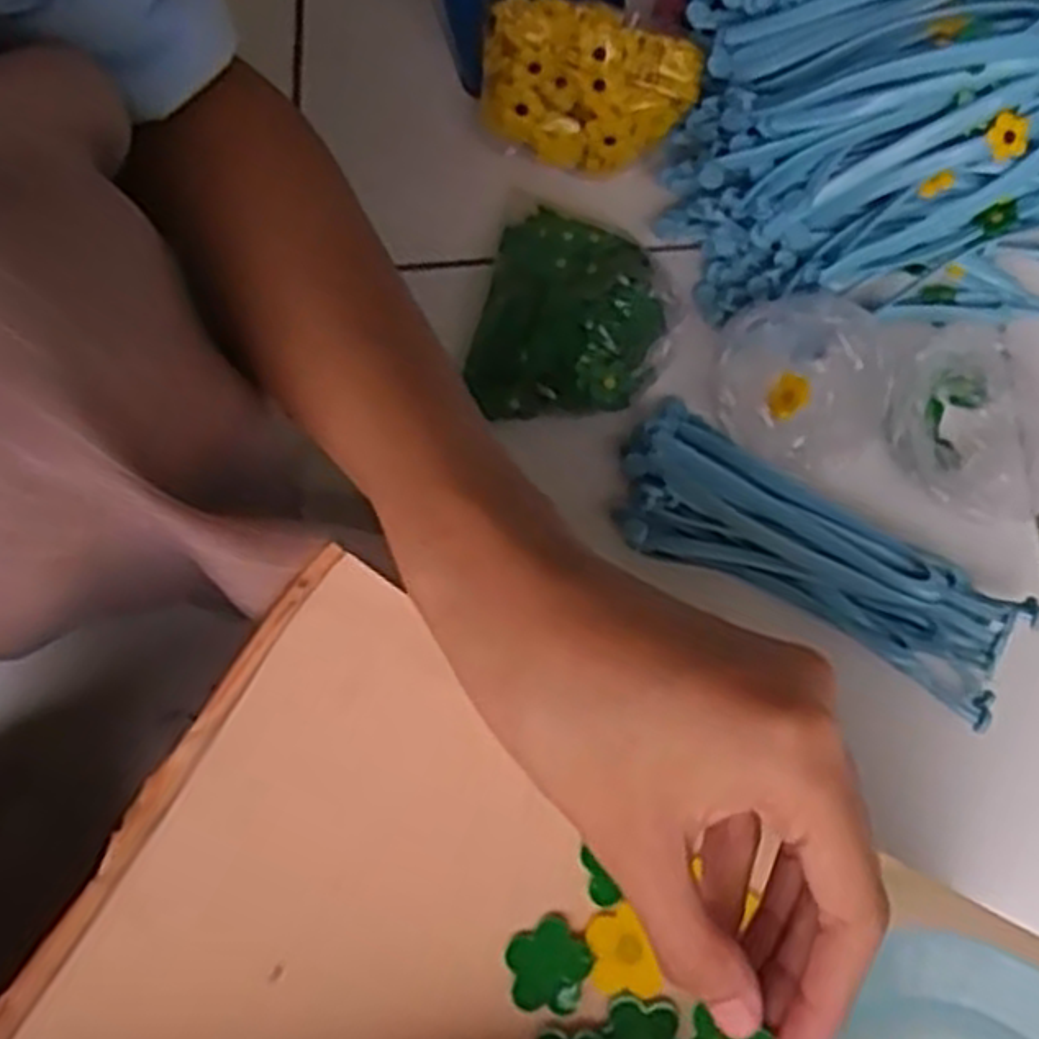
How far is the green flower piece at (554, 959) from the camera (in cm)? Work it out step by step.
Edges: (557, 914), (557, 1017)
True size ~ 2.8 cm
Size in pixels = 1017 - 914 = 103 px
Focal length ~ 1130 px
Distance from the camera = focal length * true size / size in pixels = 1130 * 2.8 / 103 = 30.7 cm
